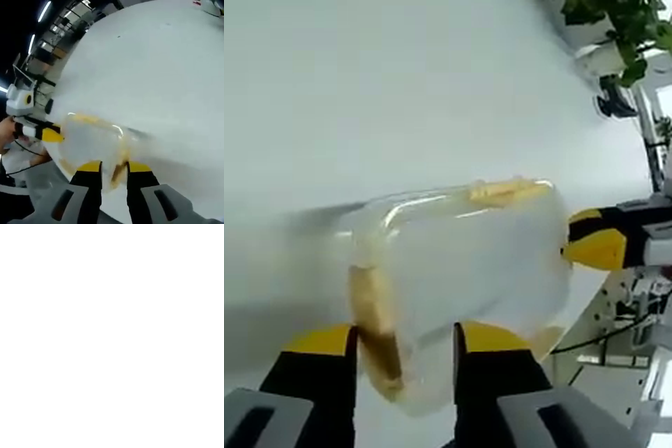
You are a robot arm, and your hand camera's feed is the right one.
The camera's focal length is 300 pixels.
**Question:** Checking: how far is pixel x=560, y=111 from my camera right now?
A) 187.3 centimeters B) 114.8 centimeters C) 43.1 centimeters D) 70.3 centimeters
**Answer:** C

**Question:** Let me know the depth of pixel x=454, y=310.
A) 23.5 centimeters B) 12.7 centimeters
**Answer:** A

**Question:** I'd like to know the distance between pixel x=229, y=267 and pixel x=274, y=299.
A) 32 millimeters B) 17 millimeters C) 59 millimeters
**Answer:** A

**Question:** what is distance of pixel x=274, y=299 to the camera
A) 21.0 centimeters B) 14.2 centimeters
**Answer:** B

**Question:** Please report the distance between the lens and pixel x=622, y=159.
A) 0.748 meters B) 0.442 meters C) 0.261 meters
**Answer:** A

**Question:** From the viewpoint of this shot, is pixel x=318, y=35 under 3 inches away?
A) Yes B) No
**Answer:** B

